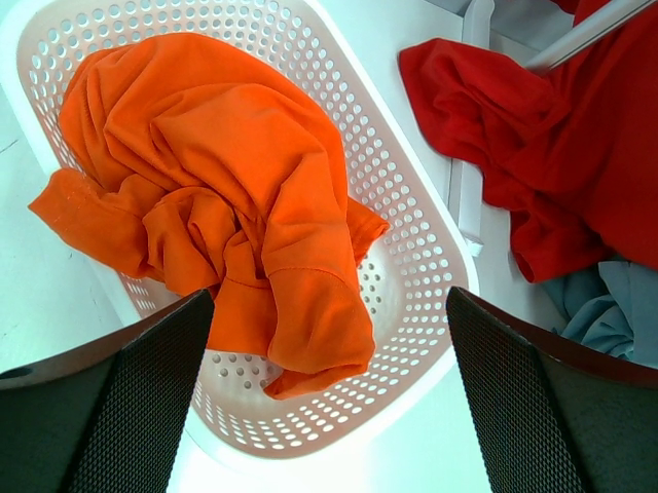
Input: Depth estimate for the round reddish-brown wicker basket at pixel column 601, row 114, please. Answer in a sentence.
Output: I can't spot any round reddish-brown wicker basket.
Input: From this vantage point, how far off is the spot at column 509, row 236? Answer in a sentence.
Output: As far as I can tell, the spot at column 509, row 236 is 46.6 cm from the camera.
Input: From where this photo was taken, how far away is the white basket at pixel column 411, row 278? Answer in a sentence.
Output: The white basket at pixel column 411, row 278 lies at roughly 36.5 cm from the camera.
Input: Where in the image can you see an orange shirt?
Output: column 227, row 185
